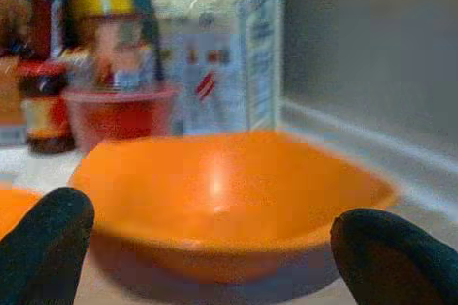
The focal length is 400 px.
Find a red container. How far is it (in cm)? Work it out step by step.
Pixel: (101, 116)
Edge pixels: (69, 120), (170, 116)
Span in the image = sqrt((170 - 69)^2 + (120 - 116)^2) = 101 px
True span: about 11.0 cm
Distance from the camera = focal length * true span / span in the image = 400 * 11.0 / 101 = 43.6 cm
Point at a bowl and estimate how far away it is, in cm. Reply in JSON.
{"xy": [218, 209], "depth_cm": 31.0}
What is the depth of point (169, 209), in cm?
30.4
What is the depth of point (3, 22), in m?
0.475
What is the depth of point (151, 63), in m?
0.531
